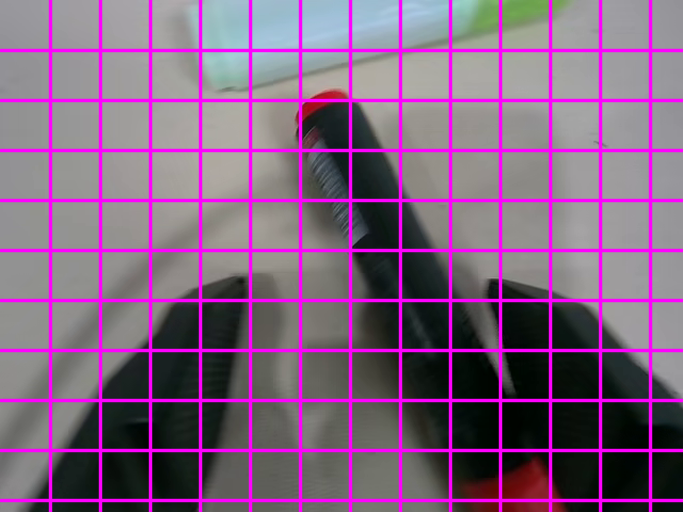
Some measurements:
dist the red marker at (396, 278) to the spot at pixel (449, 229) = 3 centimeters.
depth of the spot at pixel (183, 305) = 8 centimeters.
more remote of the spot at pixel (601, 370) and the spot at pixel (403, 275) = The spot at pixel (403, 275).
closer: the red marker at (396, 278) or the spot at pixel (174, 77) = The red marker at (396, 278).
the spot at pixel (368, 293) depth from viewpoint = 11 centimeters.
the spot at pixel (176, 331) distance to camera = 7 centimeters.
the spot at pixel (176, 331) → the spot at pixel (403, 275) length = 5 centimeters.
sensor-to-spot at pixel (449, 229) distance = 11 centimeters.
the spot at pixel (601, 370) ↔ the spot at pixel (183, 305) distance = 7 centimeters.
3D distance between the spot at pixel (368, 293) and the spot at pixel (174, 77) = 8 centimeters.
